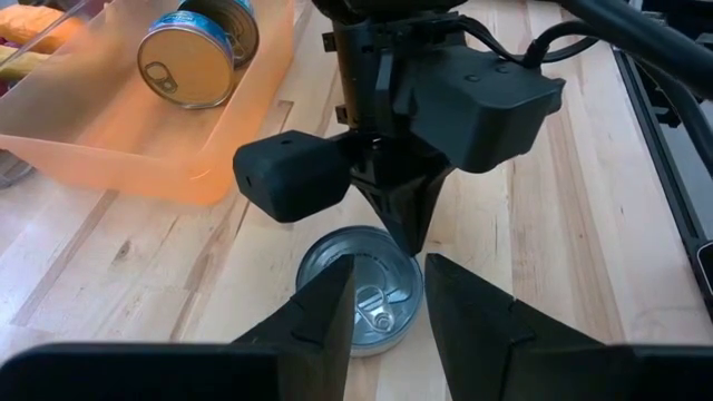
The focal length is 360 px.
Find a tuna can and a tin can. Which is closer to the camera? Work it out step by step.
Tuna can: at (387, 272), depth: about 24.7 cm
Tin can: at (184, 49), depth: about 33.1 cm
Comparison: 24.7 < 33.1
Answer: tuna can
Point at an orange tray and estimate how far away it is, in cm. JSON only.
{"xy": [90, 127], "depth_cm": 36.0}
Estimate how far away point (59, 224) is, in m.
0.298
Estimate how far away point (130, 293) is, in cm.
26.6
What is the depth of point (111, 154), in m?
0.260
